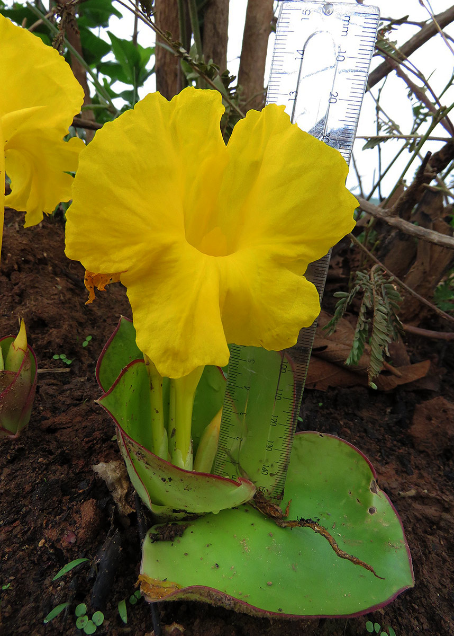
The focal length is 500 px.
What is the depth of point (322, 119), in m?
0.17
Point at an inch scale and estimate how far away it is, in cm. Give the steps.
Location: (331, 118)
Edge pixels: (259, 488), (335, 3)
Apparent size = √((335 - 259)² + (488 - 3)²) = 491 px
Actual size ≈ 17.1 cm
Depth = focal length · actual size / apparent size = 500 · 17.1 / 491 = 17.4 cm
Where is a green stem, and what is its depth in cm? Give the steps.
Location: (183, 417)
Edge pixels: (180, 467), (185, 375)
Apparent size = √((185 - 180)² + (467 - 375)²) = 92 px
Actual size ≈ 3.0 cm
Depth = focal length · actual size / apparent size = 500 · 3.0 / 92 = 16.3 cm
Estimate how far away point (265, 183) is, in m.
0.14
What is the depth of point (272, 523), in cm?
16.5
